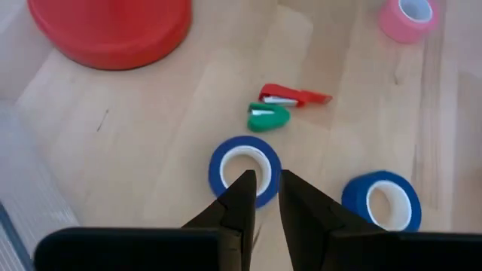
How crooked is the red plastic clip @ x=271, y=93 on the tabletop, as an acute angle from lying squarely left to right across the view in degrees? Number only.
4

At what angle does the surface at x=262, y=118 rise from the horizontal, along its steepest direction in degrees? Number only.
5

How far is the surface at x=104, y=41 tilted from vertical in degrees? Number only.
86

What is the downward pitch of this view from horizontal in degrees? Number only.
72

